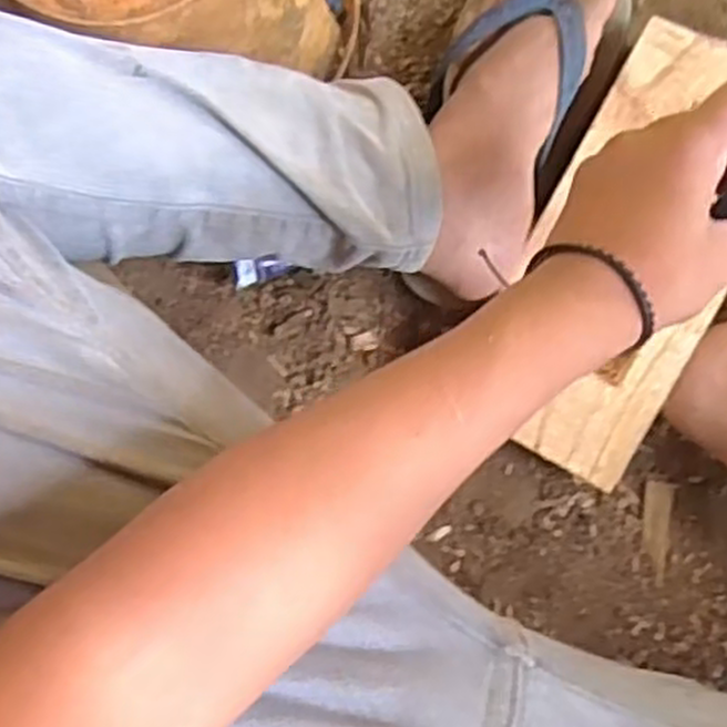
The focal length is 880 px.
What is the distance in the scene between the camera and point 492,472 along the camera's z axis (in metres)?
0.59

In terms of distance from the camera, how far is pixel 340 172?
466 millimetres

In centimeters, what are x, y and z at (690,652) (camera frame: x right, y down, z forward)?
(20.8, 18.2, 56.8)

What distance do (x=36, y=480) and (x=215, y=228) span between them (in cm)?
16.8

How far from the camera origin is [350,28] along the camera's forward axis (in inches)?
23.40

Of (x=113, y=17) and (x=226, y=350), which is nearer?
(x=113, y=17)

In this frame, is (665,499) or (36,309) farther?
(665,499)

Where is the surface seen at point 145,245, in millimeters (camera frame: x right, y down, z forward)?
(-109, -59, 438)

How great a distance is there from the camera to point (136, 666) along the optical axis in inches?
9.05

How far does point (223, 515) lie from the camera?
25.3 centimetres

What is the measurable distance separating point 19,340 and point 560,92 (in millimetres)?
346

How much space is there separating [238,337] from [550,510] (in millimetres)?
238

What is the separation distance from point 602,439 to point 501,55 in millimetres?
236

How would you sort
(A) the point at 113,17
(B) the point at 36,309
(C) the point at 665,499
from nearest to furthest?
(B) the point at 36,309
(A) the point at 113,17
(C) the point at 665,499

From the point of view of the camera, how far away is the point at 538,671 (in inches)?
13.80

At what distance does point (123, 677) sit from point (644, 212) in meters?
0.25

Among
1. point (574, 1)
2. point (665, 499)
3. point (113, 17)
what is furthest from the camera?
point (665, 499)

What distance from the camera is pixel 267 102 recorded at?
0.46 m

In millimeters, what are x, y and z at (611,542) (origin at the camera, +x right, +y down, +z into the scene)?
(161, 116, 577)

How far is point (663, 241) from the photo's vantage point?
34.1cm

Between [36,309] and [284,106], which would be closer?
[36,309]

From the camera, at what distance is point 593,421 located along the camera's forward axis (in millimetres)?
531

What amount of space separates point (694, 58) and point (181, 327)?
36.6 cm
